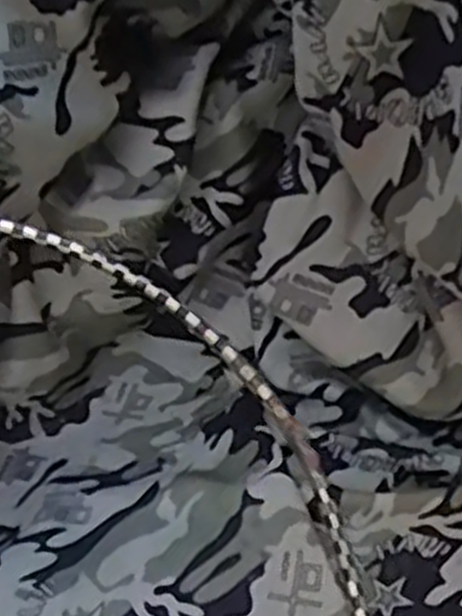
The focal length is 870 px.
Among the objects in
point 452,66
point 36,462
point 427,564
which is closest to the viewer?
point 452,66

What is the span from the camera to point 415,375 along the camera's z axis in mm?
403

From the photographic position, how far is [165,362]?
1.579ft

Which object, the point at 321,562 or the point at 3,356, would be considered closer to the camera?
the point at 321,562

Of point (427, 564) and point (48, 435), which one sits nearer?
point (427, 564)

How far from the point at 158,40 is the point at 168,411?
0.625 feet

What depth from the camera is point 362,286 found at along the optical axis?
1.342ft

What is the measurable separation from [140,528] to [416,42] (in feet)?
0.763

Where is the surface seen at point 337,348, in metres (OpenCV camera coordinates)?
(0.048, 0.020, 0.411)

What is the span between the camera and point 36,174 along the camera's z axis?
36.3cm

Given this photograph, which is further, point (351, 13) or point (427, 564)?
point (427, 564)

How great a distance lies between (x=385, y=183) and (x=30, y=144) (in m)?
0.143

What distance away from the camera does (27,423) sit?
44.9 centimetres

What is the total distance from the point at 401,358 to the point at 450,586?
0.343 ft

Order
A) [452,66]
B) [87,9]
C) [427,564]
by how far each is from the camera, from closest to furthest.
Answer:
[452,66] < [87,9] < [427,564]

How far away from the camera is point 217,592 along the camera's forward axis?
376 mm

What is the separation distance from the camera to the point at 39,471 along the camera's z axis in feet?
1.449

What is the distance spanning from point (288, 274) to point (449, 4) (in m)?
0.154

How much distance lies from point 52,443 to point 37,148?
0.559 feet

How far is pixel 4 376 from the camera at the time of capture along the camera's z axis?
0.426 metres

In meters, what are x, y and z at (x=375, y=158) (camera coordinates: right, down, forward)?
(0.055, -0.057, 0.349)

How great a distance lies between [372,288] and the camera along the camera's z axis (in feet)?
1.338

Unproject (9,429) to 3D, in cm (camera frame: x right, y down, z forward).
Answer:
(-11.7, 6.5, 44.6)
